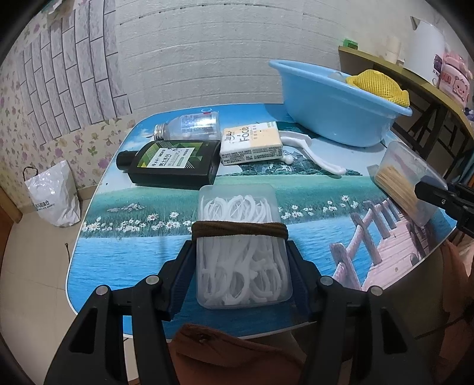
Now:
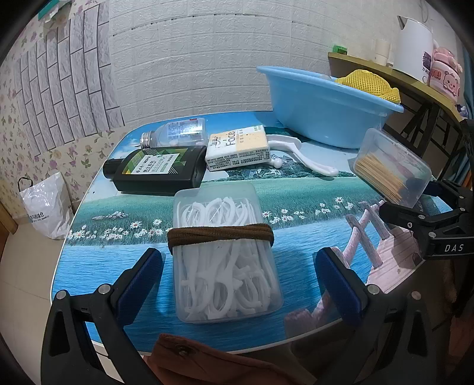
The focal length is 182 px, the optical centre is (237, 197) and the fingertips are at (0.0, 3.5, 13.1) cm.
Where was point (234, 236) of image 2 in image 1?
[254, 232]
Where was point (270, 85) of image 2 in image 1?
[282, 79]
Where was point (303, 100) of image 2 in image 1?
[315, 98]
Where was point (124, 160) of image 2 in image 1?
[138, 153]
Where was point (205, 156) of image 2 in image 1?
[220, 151]
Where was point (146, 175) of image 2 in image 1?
[162, 169]
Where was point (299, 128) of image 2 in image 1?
[309, 124]
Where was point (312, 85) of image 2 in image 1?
[323, 84]
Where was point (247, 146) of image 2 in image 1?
[261, 143]
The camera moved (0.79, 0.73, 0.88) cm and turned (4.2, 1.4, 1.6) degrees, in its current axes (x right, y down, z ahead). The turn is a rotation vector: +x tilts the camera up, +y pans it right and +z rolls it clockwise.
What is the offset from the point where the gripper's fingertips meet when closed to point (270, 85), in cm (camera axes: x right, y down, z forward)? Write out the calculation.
Same point in image 1: (282, 79)
Lens distortion: too large to triangulate
Depth by eye ≈ 23.2 cm
Right of the camera ≈ 4.9 cm
Down from the camera ≈ -16.9 cm
From the fingertips = (right, down, depth) − fingertips = (4.9, -16.9, 23.2) − (0.0, 3.5, 13.1) = (4.9, -20.4, 10.1) cm
Between the fingers? no
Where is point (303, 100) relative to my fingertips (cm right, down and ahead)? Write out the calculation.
Same point in image 1: (315, 98)
Lens distortion: too large to triangulate
Depth by eye ≈ 19.3 cm
Right of the camera ≈ 8.2 cm
Down from the camera ≈ -12.1 cm
From the fingertips = (right, down, depth) − fingertips = (8.2, -12.1, 19.3) − (0.0, 3.5, 13.1) = (8.2, -15.6, 6.2) cm
Between the fingers? no
